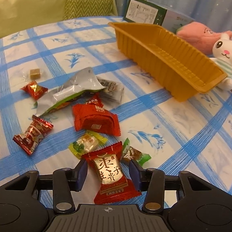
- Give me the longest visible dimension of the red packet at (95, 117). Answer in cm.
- approximately 6.2 centimetres
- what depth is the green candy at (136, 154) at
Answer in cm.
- approximately 18.7 centimetres
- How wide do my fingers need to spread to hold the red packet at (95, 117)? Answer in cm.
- approximately 3.5 centimetres
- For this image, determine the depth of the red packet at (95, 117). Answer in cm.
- approximately 19.3 centimetres
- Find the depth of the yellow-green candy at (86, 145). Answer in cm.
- approximately 18.6 centimetres
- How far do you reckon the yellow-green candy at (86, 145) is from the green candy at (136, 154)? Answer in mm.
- approximately 63 millimetres
